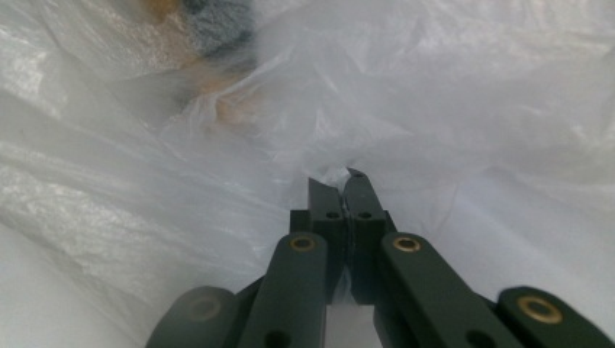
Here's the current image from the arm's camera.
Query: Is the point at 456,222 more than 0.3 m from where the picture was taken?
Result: No.
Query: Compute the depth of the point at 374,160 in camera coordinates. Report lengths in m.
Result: Around 0.163 m.
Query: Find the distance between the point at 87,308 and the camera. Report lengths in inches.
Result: Around 4.1 in.
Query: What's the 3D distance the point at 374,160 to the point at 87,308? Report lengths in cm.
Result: Around 13.3 cm.
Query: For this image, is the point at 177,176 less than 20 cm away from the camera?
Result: Yes.
